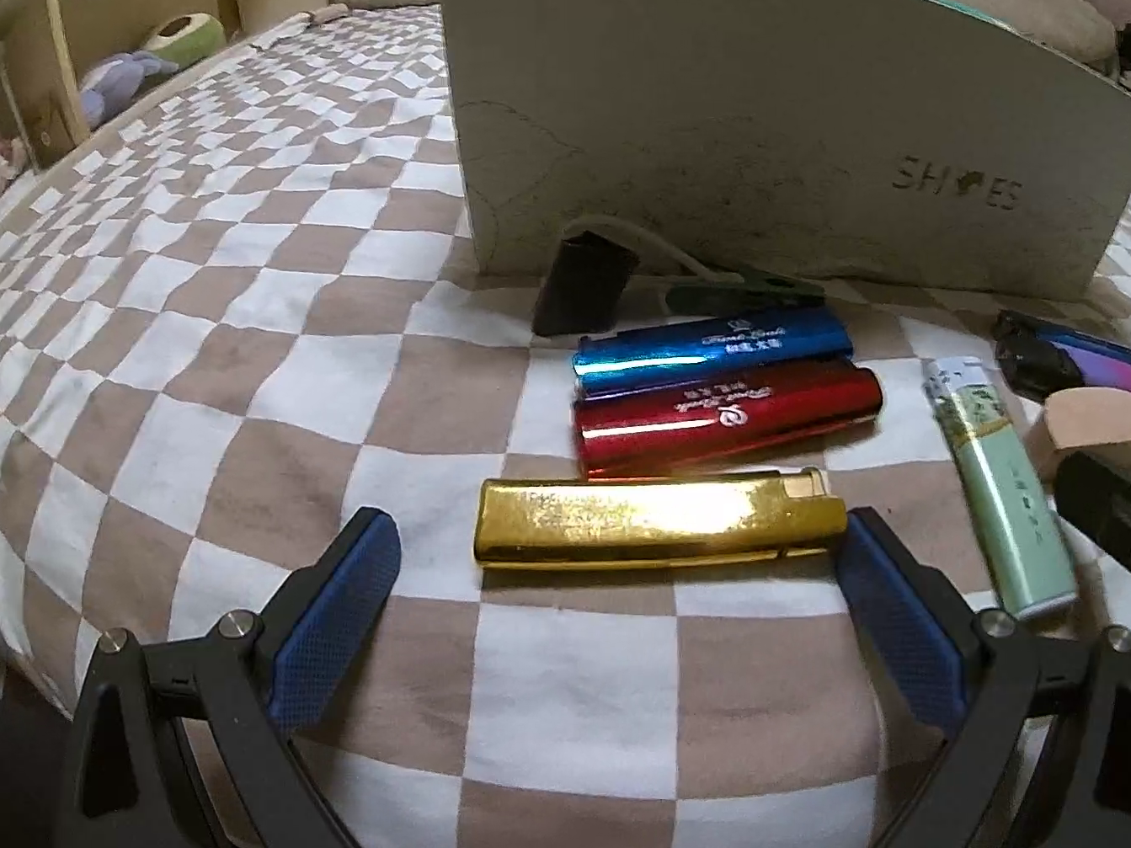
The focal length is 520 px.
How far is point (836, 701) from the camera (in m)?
0.08
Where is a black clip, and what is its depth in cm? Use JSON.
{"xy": [584, 295], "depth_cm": 14.6}
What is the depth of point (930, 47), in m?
0.12
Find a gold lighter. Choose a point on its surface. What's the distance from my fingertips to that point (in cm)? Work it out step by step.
Where the fingertips would meet: at (610, 500), depth ~ 13.1 cm
Gold lighter: at (659, 522), depth ~ 9.9 cm
Forward = object depth - fingertip depth = 9.9 - 13.1 = -3.2 cm
Right of the fingertips ~ 1.0 cm
Down from the fingertips ~ -0.4 cm
Distance = sqrt(forward**2 + right**2 + down**2) = sqrt((-3.2)**2 + 1.0**2 + (-0.4)**2) = 3.4 cm
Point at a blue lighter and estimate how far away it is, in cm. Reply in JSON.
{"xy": [714, 349], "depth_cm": 13.6}
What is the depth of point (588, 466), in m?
0.11
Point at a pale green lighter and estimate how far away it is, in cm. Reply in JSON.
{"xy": [1000, 484], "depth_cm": 9.8}
